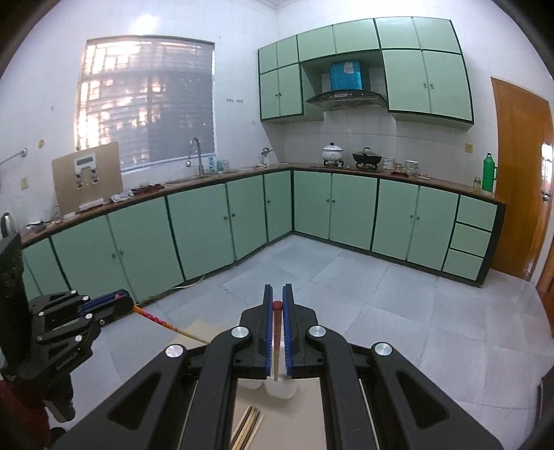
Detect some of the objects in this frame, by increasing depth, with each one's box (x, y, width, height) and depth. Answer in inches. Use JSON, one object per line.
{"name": "green kitchen cabinet", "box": [108, 198, 76, 104], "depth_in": 47.6}
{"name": "green kitchen cabinet", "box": [407, 187, 52, 83], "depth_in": 53.5}
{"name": "green kitchen cabinet", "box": [168, 184, 66, 96], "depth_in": 59.7}
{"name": "green kitchen cabinet", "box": [372, 179, 46, 81], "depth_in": 62.9}
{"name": "range hood", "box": [307, 89, 80, 21], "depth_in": 65.2}
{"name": "green kitchen cabinet", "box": [329, 174, 48, 76], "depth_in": 73.5}
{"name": "green kitchen cabinet", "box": [258, 43, 20, 31], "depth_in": 75.9}
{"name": "green kitchen cabinet", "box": [263, 171, 29, 71], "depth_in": 83.2}
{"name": "green kitchen cabinet", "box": [294, 171, 37, 68], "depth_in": 86.0}

